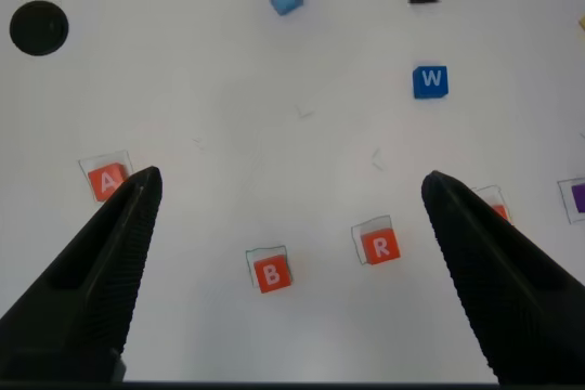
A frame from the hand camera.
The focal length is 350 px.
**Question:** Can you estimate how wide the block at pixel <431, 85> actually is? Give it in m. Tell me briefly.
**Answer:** Just about 0.03 meters.

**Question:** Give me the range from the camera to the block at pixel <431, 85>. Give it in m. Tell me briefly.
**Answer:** Estimated at 0.35 meters.

